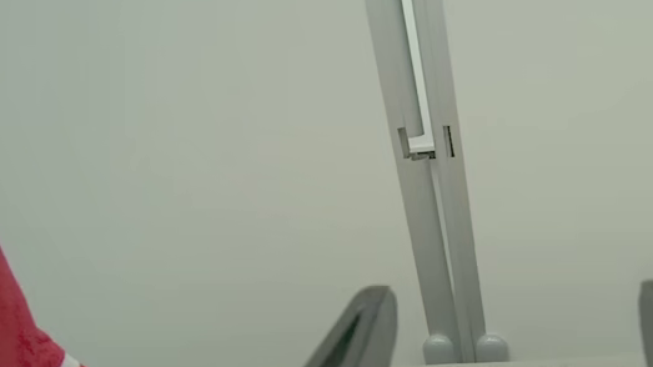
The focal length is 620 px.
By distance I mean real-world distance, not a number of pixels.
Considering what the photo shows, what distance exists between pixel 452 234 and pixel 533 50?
0.23 m

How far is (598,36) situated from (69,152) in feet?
2.15

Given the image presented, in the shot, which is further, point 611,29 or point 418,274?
point 418,274

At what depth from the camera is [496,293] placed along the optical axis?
2.335 ft

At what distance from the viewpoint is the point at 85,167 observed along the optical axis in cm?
87.8

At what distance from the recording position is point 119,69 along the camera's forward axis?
0.82 metres

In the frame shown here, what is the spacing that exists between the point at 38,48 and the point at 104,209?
7.96 inches

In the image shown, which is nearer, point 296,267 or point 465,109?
point 465,109

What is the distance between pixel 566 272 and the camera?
672mm

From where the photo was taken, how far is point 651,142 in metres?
0.60

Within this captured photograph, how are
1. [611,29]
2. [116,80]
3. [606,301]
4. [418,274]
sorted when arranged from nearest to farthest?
1. [611,29]
2. [606,301]
3. [418,274]
4. [116,80]

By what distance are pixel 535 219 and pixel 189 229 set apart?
1.437ft

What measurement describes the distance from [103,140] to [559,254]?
573mm

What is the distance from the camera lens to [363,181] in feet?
2.45

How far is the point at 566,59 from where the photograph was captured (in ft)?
2.03

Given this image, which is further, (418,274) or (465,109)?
(418,274)

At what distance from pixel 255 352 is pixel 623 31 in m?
0.61

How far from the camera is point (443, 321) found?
0.75 meters

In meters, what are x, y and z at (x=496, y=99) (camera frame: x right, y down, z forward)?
(0.181, -0.092, 0.657)

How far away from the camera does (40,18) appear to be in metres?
0.84

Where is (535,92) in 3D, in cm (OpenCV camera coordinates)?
(21.9, -9.9, 63.9)

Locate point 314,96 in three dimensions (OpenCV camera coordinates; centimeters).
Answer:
(-1.0, -9.7, 74.1)

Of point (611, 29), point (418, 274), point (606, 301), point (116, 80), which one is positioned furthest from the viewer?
point (116, 80)
